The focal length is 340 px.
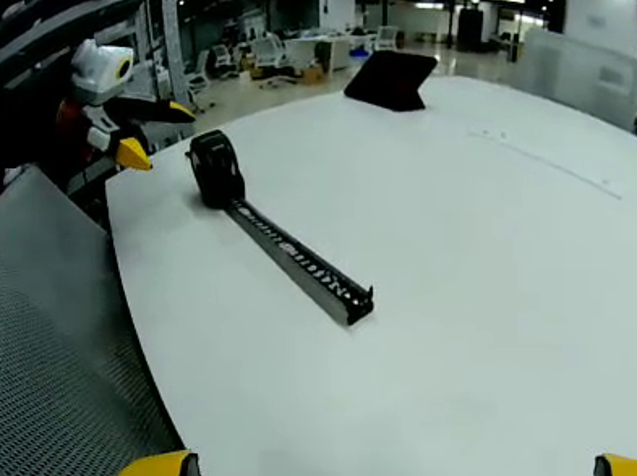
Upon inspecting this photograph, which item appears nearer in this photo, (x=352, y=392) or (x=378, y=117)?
(x=352, y=392)

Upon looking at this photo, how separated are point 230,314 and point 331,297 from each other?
8.4 centimetres

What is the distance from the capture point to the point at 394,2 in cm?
493.2

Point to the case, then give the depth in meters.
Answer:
[213,167], 0.390 meters

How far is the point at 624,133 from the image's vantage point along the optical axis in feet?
2.152

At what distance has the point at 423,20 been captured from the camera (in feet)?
16.566

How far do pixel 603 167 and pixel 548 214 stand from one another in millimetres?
279

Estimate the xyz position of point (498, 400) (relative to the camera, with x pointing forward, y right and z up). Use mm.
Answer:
(174, 109, -101)

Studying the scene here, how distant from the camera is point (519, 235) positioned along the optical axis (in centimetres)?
30.5

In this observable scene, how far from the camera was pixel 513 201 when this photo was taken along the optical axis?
0.358 m

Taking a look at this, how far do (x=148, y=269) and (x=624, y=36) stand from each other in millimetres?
6049

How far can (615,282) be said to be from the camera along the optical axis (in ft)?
0.773

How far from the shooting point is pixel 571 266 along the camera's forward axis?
0.856 feet

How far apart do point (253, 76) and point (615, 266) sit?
15.905 ft

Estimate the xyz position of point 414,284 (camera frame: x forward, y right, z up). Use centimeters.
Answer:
(26.7, 7.7, -3.7)

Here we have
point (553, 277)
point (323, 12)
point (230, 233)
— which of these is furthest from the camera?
point (323, 12)

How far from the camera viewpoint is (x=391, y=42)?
469.4 centimetres

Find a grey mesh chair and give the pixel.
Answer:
(26, 413)

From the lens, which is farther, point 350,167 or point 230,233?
point 350,167
